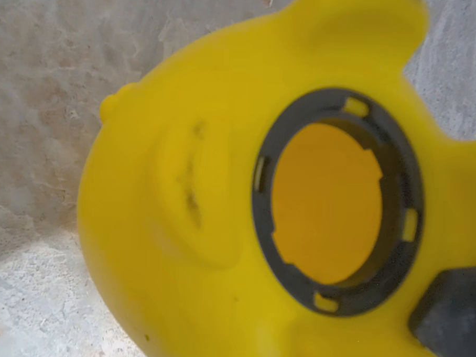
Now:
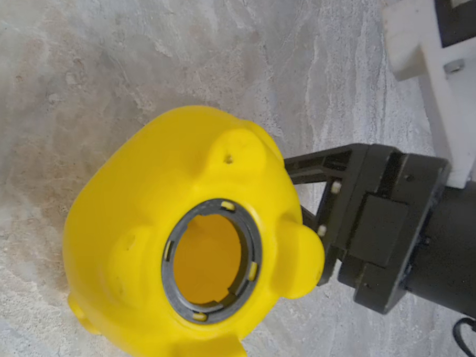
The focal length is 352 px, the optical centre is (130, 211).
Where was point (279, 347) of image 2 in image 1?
hidden
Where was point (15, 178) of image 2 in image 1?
[1, 62]
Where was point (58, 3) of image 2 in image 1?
out of view
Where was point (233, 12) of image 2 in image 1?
out of view
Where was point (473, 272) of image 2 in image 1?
out of view
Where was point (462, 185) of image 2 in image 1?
moved
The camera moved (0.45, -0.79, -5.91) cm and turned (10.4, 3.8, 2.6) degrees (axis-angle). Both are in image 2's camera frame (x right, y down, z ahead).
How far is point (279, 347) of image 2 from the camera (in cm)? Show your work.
Same point in image 1: hidden, so can't triangulate
Depth by eye ≈ 27.2 cm
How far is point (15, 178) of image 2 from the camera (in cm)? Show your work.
Same point in image 1: (1, 62)
Lens distortion: small, but non-square pixels can throw off triangulation
Depth by eye ≈ 18.8 cm
